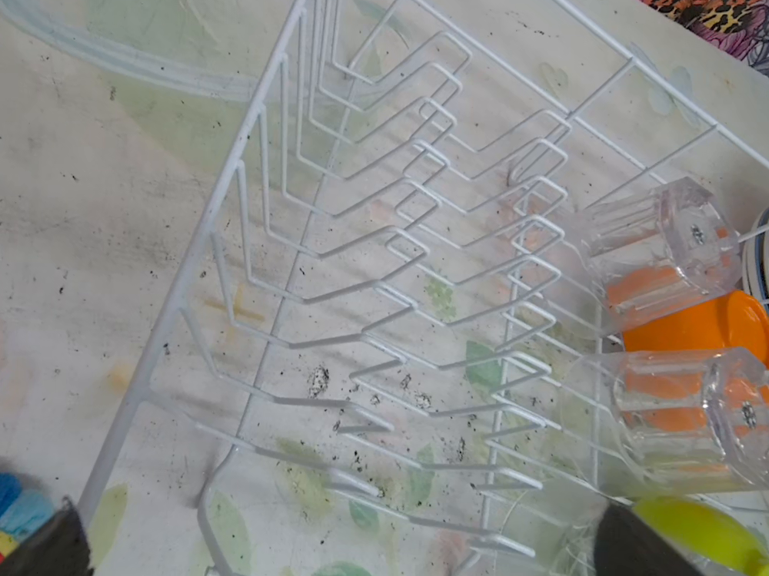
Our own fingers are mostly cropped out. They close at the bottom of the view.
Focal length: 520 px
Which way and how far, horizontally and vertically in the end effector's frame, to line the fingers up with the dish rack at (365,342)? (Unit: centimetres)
Right: 1.6 centimetres, then down: 9.9 centimetres.

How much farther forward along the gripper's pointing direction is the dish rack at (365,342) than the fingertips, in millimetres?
Roughly 192 millimetres.

